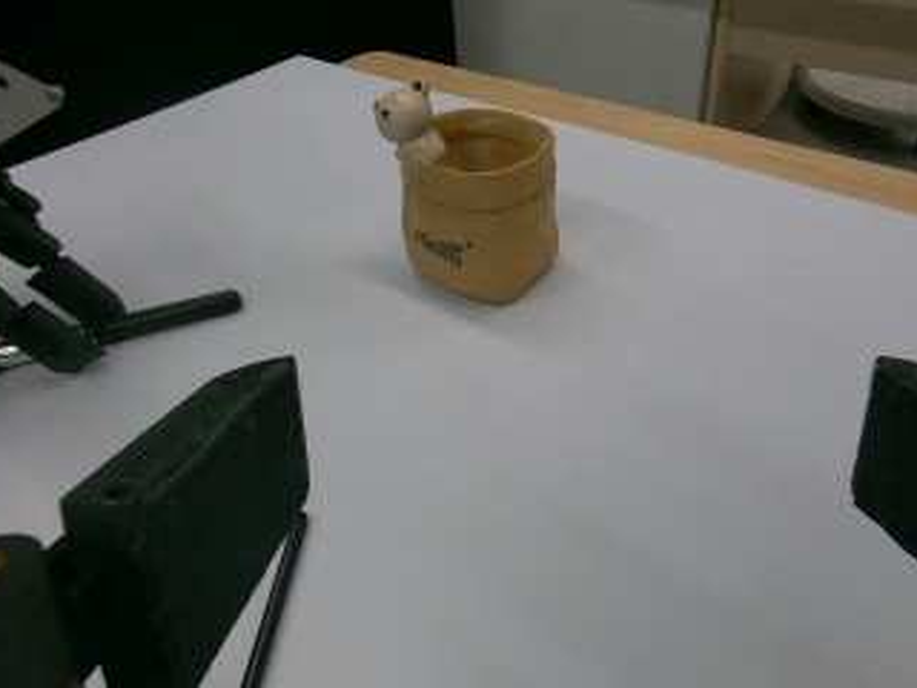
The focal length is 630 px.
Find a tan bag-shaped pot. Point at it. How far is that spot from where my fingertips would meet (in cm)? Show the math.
Where the fingertips would meet: pixel (572, 380), depth ≈ 11.2 cm
Tan bag-shaped pot: pixel (479, 225), depth ≈ 29.5 cm
Ahead = object depth − fingertip depth = 29.5 − 11.2 = 18.3 cm
Right of the fingertips ≈ -2.9 cm
Down from the fingertips ≈ -6.3 cm
Distance = √(ahead² + right² + down²) = √(18.3² + (-2.9)² + (-6.3)²) = 19.6 cm
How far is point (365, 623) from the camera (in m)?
0.210
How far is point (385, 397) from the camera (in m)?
0.286
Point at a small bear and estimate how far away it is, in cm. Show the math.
Location: (399, 107)
Edges: (398, 88), (416, 155)
Size in the image = √((416 − 398)² + (155 − 88)²) = 69 px
Actual size ≈ 3.0 cm
Depth = focal length × actual size / size in the image = 630 × 3.0 / 69 = 27.4 cm
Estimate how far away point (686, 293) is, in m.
0.329
